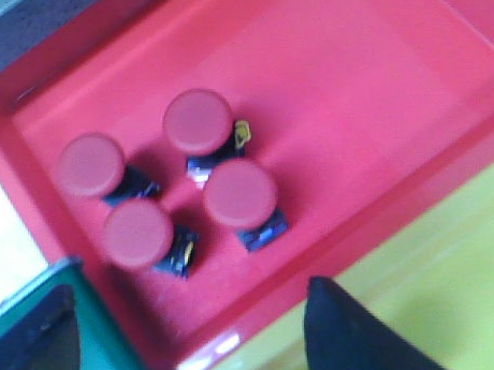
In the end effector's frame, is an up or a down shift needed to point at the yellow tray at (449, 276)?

Down.

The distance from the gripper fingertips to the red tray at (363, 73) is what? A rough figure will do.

~27cm.

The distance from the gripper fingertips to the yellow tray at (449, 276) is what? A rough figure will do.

~24cm.

